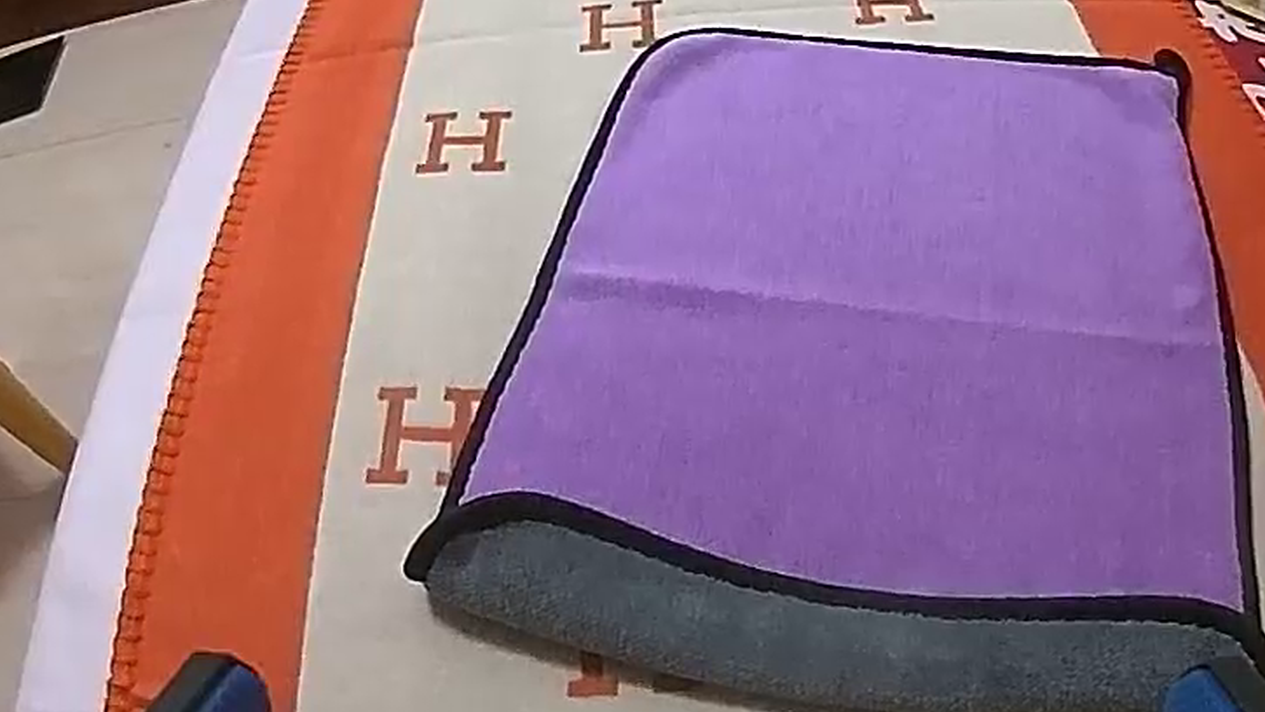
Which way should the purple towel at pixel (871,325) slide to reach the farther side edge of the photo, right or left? Left
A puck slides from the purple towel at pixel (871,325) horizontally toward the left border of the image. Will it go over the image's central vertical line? Yes
